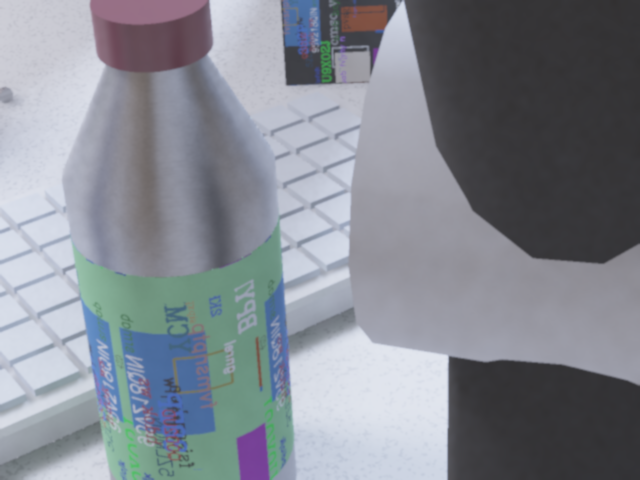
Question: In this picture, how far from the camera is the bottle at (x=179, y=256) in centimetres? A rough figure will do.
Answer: About 37 cm

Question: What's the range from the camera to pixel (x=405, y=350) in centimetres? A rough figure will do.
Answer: About 50 cm

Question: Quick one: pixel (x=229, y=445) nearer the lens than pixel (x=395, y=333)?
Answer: No

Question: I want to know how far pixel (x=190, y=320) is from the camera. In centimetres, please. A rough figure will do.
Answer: About 38 cm

